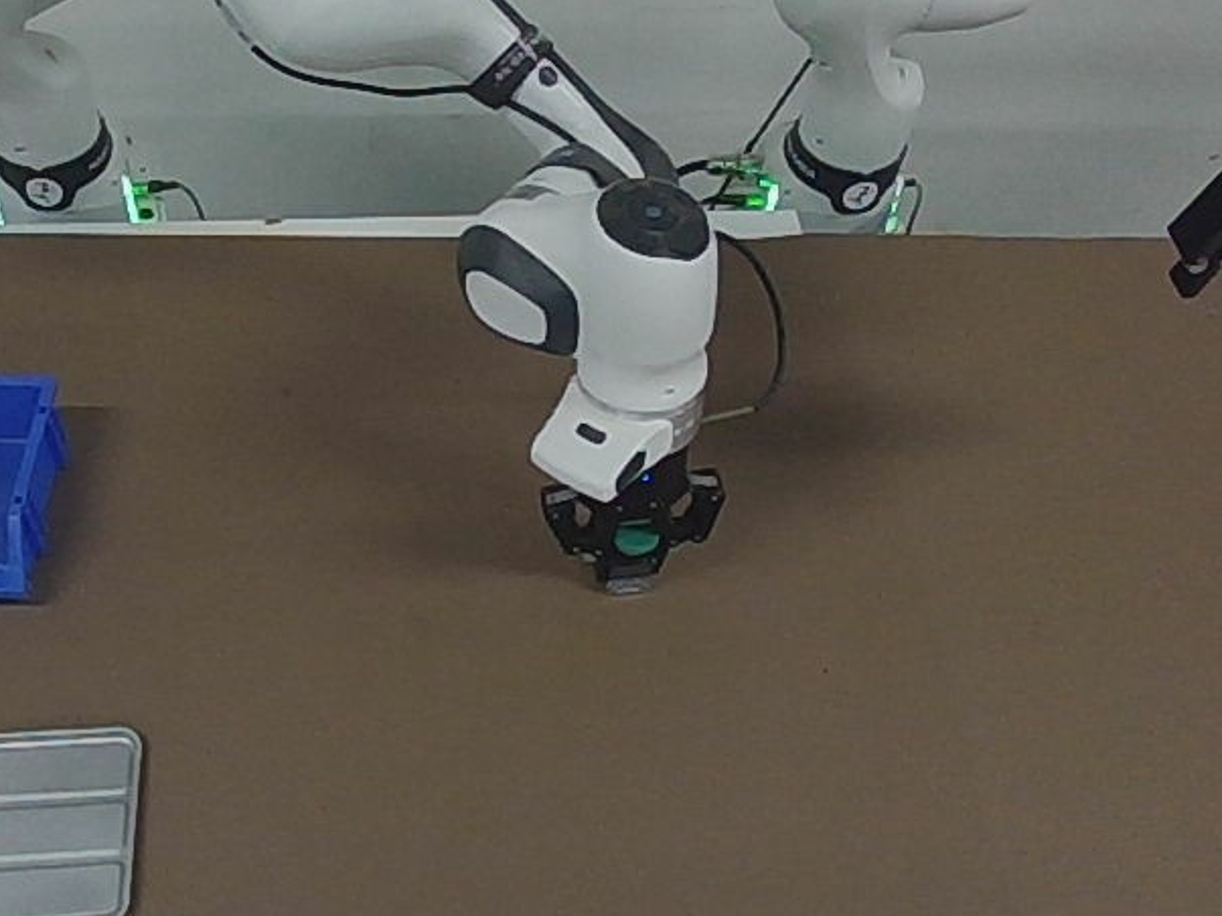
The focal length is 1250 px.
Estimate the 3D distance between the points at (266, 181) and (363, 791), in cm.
130.1
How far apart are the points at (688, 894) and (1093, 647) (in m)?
0.396
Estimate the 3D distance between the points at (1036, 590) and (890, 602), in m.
0.121
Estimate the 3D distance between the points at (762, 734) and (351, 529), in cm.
36.6
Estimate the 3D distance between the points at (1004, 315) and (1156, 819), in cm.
49.4
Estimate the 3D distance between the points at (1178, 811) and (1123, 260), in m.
0.585
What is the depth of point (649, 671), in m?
0.968
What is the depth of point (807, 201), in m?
1.328
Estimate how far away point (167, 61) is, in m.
1.800
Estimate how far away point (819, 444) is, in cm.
110.1
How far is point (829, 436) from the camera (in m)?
1.102
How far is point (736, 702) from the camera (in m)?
0.956
